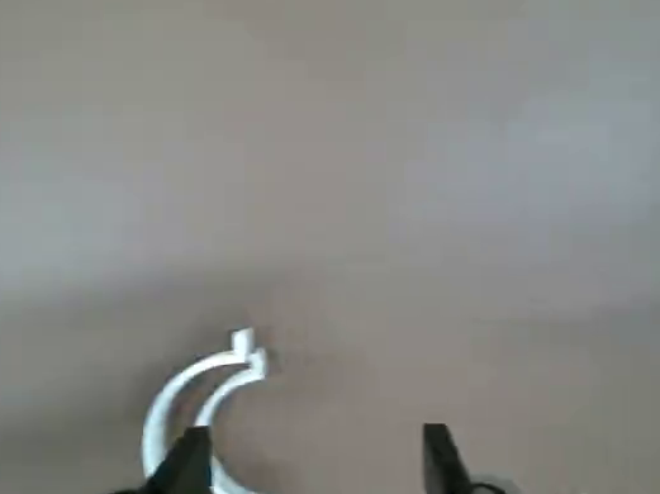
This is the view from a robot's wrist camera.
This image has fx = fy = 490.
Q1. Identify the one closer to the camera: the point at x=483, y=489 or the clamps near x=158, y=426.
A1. point at x=483, y=489

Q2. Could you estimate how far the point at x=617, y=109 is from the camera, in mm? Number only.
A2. 391

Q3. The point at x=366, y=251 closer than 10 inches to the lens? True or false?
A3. false

